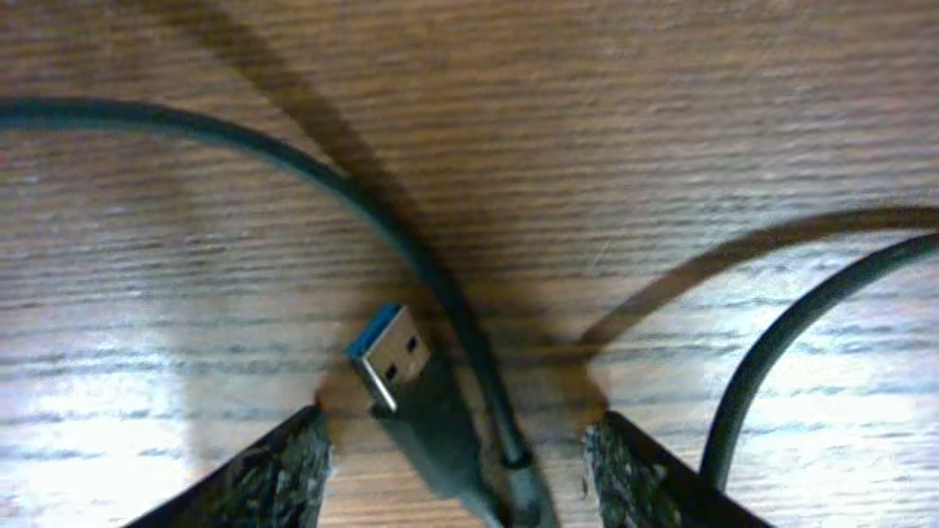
If I want the jaws centered on the blue insert at [376, 329] vertically in the wrist view, how far up or down do I go?
Up by 1.0 in
Does the blue insert at [376, 329] lie left or right of the jaws?
Left
